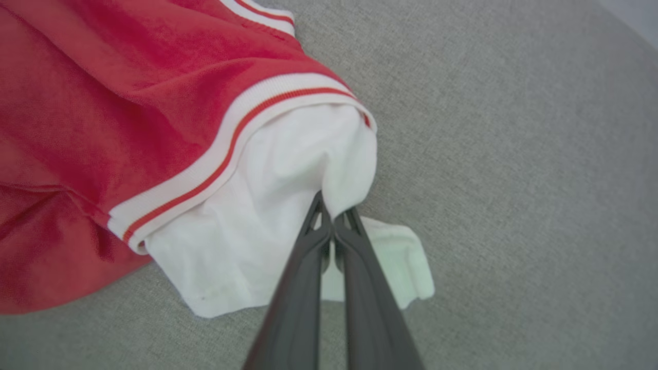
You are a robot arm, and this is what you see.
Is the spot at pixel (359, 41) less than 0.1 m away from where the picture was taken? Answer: No
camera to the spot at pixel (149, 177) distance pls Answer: Approx. 0.123 m
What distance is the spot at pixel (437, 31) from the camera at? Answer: Approx. 0.169 m
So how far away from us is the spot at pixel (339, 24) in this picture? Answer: Approx. 0.158 m
